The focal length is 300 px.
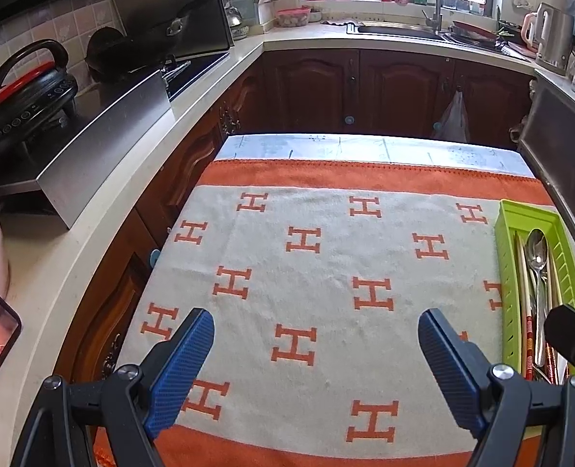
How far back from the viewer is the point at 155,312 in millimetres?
351

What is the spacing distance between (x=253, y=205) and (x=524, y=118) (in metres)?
1.188

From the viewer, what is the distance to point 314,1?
115.8 cm

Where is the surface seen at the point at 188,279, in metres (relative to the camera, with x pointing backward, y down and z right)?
(-0.380, 0.062, -0.134)

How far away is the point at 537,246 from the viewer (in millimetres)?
306

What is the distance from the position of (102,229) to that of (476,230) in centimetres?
52.7

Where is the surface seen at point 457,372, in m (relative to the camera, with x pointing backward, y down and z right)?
(-0.072, 0.043, 0.050)

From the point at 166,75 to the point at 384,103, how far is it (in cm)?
78.4

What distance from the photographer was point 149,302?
36.1 centimetres

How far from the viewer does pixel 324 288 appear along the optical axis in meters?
0.352

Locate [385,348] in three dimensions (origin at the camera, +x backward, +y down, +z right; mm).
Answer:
(-290, 125, 103)

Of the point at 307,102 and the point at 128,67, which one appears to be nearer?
the point at 128,67

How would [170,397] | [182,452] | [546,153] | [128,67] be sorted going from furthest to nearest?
[546,153] > [128,67] > [182,452] > [170,397]

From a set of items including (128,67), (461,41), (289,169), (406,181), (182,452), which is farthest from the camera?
(461,41)

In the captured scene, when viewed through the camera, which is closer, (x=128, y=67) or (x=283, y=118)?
(x=128, y=67)

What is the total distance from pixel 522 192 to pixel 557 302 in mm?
238

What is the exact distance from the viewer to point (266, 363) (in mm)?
296

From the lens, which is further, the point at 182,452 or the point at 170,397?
the point at 182,452

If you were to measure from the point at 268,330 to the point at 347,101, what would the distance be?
3.200 feet

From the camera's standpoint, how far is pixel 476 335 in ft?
0.910

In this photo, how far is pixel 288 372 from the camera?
11.30 inches

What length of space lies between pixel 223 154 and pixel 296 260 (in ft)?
1.018

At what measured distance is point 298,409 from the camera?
0.259 m
